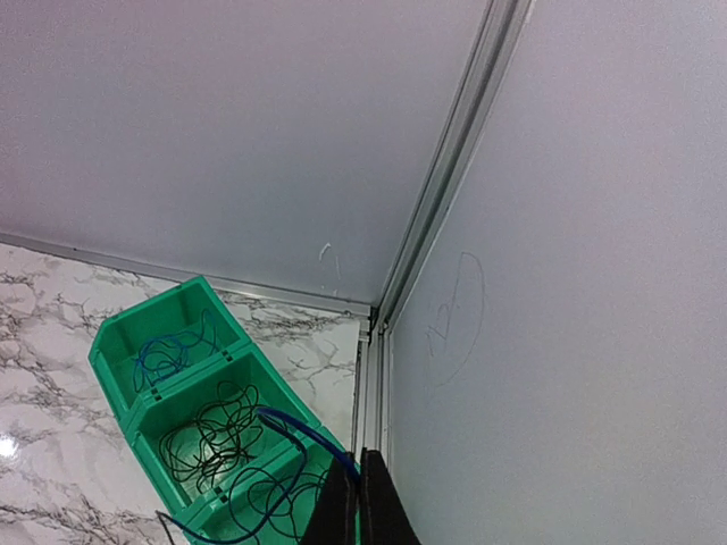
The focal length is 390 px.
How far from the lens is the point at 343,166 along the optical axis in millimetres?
443

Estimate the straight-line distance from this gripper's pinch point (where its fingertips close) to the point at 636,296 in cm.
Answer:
14.0

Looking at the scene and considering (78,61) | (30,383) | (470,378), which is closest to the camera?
(470,378)

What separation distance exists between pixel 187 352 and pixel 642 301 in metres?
0.486

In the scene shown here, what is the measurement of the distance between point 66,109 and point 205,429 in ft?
1.441

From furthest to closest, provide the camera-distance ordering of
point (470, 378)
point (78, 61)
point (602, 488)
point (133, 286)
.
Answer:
1. point (133, 286)
2. point (78, 61)
3. point (470, 378)
4. point (602, 488)

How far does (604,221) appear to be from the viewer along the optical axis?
17.4 cm

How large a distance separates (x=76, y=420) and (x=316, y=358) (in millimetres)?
327

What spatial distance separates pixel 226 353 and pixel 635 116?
0.415 meters

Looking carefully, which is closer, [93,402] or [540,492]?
[540,492]

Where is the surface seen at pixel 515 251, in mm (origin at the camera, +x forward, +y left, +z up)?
(270, -117, 13)

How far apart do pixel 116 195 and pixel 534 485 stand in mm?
576

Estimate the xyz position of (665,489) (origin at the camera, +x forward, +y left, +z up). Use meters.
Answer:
(0.099, -0.117, -0.083)

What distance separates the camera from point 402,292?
21.74 inches

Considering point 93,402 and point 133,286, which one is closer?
point 93,402

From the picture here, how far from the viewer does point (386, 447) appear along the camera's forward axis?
48.0 centimetres

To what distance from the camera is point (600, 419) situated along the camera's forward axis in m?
0.149

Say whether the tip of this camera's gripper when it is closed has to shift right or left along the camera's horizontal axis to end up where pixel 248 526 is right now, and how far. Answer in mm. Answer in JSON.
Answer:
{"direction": "left", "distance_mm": 113}

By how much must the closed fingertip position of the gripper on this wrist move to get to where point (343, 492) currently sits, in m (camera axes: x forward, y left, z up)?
(-0.021, 0.003, 0.006)

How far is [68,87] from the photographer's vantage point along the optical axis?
361 mm

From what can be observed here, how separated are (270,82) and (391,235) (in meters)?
0.247

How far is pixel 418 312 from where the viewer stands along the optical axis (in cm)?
48.6

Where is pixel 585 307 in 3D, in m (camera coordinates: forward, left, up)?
(0.181, -0.121, -0.020)

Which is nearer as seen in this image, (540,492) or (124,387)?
(540,492)

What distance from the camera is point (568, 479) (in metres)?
0.157

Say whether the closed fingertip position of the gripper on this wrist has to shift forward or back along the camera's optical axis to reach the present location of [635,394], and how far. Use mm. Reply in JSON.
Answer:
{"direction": "forward", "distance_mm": 38}

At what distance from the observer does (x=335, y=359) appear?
51.7 cm
